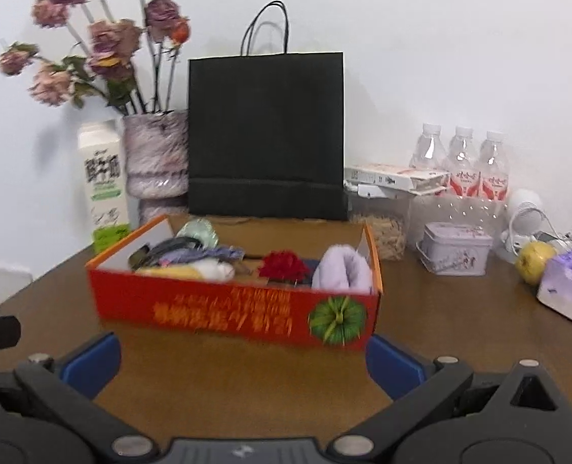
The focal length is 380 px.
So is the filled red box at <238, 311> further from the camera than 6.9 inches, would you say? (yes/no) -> yes
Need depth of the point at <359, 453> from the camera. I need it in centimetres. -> 5.4 centimetres
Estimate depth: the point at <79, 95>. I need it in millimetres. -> 523 millimetres
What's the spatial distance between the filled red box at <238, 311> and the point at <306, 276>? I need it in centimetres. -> 9.7 centimetres
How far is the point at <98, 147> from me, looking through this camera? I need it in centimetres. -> 55.7 centimetres
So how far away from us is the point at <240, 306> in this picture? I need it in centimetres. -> 37.2 centimetres
